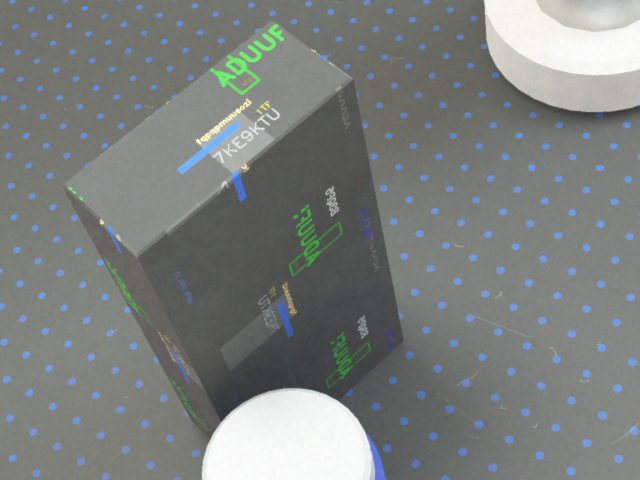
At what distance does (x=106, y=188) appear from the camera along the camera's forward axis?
384 mm

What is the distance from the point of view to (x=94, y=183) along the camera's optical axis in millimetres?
386

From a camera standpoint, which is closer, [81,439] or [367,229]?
[367,229]

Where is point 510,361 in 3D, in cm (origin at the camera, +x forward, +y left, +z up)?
(52.8, -8.0, -5.1)

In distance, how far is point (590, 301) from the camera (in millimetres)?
538

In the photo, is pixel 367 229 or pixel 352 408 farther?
pixel 352 408

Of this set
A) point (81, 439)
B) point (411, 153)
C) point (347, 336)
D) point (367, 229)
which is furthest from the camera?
point (411, 153)

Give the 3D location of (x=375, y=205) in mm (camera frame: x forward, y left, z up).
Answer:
(452, -20, 12)

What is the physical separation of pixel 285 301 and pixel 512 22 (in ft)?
0.69

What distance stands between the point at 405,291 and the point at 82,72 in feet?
0.72

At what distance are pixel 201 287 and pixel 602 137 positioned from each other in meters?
0.26

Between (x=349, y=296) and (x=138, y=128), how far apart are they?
0.12 m

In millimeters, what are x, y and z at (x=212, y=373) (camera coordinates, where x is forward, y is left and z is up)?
(440, 38, -47)

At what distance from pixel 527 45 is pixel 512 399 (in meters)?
0.17

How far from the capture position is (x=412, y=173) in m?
0.59

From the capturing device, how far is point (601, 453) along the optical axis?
0.50m

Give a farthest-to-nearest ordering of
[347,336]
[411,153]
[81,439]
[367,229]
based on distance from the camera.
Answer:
[411,153], [81,439], [347,336], [367,229]

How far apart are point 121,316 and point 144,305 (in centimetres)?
15.2

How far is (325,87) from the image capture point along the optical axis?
0.39 meters

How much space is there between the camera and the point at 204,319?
1.364 feet

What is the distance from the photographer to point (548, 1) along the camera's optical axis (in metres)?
0.57

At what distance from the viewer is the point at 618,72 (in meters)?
0.56
